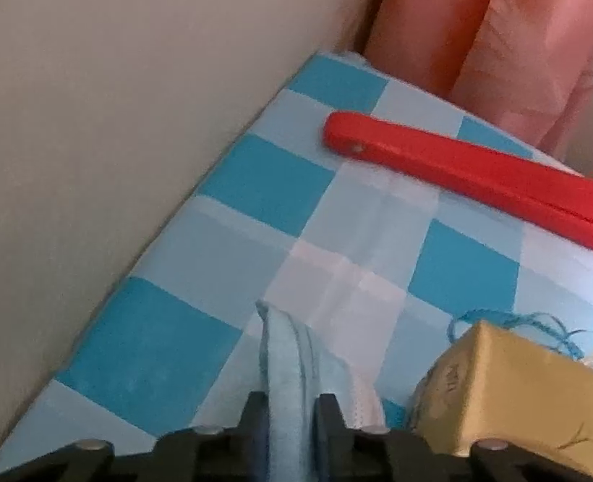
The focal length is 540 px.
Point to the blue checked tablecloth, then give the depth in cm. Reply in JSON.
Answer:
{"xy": [357, 240], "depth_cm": 25.9}

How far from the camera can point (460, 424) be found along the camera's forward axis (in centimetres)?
13.8

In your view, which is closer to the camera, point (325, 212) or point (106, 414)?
point (106, 414)

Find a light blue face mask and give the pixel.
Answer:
[284, 363]

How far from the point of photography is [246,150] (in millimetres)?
282

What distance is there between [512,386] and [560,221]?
18.4cm

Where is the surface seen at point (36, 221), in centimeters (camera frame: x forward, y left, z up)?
(13.8, 7.2, 0.6)

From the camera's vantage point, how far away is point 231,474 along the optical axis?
0.095 metres

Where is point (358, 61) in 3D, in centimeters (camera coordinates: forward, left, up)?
(41.6, -4.9, 14.4)

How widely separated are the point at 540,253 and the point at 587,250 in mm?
44

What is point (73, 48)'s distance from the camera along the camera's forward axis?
118 mm

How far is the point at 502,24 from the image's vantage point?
0.387 metres

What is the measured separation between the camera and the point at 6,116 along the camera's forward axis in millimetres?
106

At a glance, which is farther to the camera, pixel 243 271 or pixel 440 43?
pixel 440 43

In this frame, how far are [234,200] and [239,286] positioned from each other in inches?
1.97

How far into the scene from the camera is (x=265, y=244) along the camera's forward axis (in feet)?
0.801

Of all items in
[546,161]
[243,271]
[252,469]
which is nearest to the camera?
[252,469]

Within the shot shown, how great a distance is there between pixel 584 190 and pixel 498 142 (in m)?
0.068

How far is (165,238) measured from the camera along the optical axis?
233 mm
